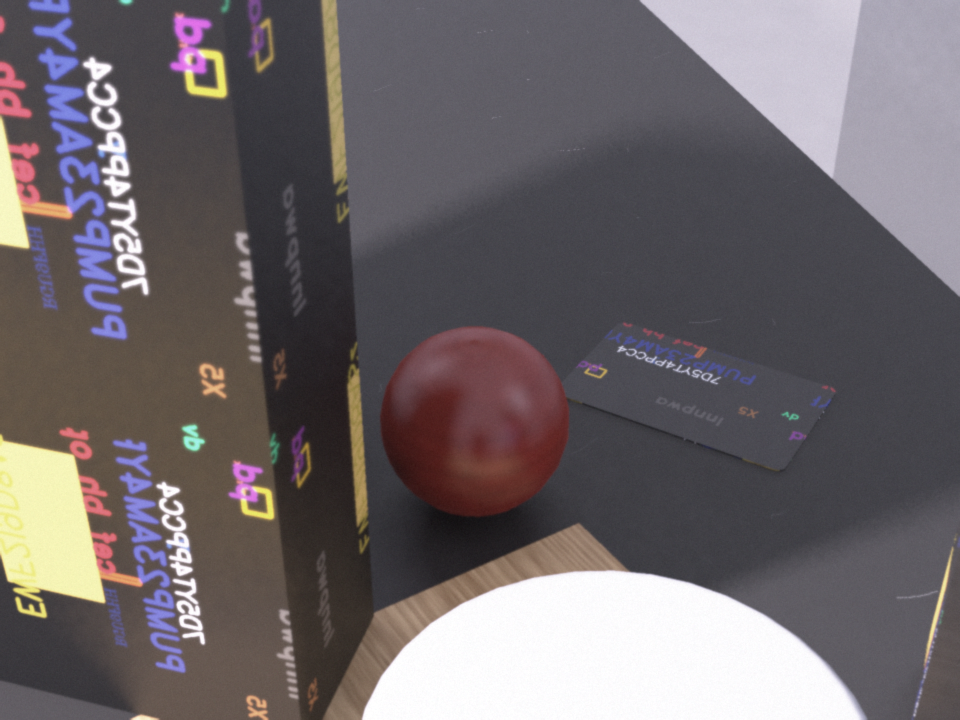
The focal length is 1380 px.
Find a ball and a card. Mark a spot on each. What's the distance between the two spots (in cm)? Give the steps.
Ball: pixel (474, 421), depth ≈ 40.0 cm
Card: pixel (699, 395), depth ≈ 48.9 cm
Difference in the image plane ≈ 7.9 cm
Depth difference = 48.9 − 40.0 = 8.9 cm
Total distance = √(difference in the image plane² + depth difference²) = √(7.9² + 8.9²) = 11.9 cm
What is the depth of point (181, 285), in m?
0.28
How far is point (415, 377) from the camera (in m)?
0.41
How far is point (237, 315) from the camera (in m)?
0.28
